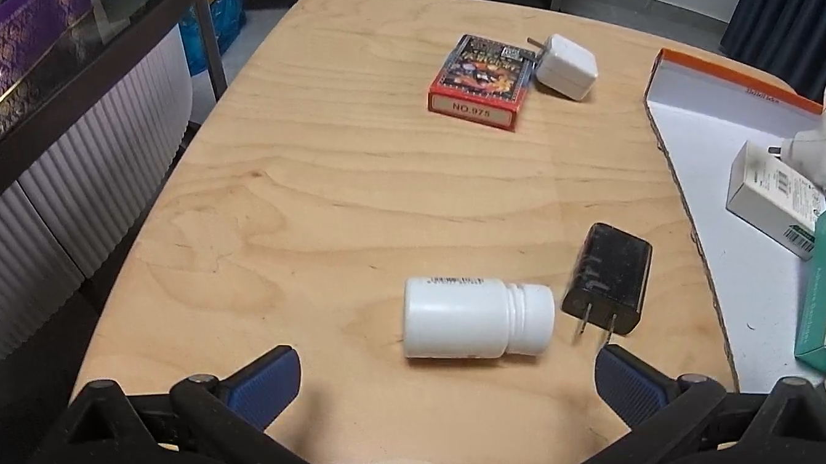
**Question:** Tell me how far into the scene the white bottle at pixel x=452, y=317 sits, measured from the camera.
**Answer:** 16.9 centimeters

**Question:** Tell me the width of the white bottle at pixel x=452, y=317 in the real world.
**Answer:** 3.1 centimeters

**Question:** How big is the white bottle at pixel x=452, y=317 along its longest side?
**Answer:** 5.8 centimeters

